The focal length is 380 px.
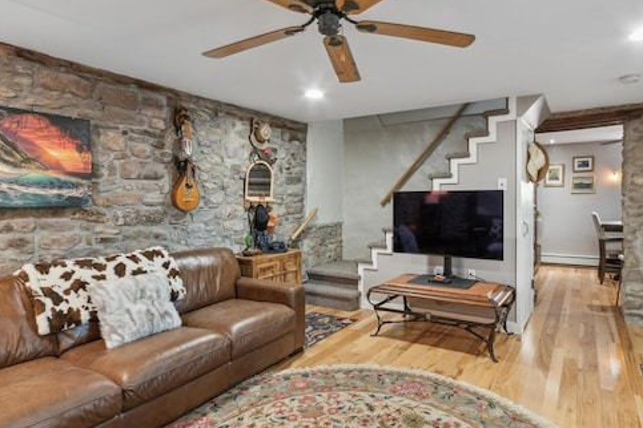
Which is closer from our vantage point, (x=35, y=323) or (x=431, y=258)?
(x=35, y=323)

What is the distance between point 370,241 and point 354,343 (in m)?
1.97

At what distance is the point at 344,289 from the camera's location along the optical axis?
4752 mm

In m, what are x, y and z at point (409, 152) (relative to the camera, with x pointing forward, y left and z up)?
(4.69, -1.11, 0.77)

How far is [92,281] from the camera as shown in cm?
261

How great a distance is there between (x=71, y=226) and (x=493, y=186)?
12.0 feet

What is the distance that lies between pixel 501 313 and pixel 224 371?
2375 millimetres

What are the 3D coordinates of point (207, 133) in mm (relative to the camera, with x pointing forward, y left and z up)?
(3973, 1124, 807)

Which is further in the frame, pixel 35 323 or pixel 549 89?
pixel 549 89

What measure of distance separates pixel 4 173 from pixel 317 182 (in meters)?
3.26

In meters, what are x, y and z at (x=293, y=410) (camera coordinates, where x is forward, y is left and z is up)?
(2.42, 0.16, -1.22)

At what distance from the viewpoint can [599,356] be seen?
3013 mm

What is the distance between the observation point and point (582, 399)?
237cm

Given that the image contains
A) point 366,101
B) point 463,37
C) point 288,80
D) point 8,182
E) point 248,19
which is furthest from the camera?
point 366,101

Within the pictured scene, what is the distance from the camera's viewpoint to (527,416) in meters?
2.20

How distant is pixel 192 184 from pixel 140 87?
0.92 metres

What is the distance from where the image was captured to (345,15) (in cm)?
175

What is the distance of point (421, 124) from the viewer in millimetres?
4571

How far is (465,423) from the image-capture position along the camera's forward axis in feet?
7.14

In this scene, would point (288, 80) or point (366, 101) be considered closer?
point (288, 80)

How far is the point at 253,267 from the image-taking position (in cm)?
393

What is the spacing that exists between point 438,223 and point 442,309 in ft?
3.24

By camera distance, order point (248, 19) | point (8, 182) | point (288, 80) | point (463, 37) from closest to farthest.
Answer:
1. point (463, 37)
2. point (248, 19)
3. point (8, 182)
4. point (288, 80)
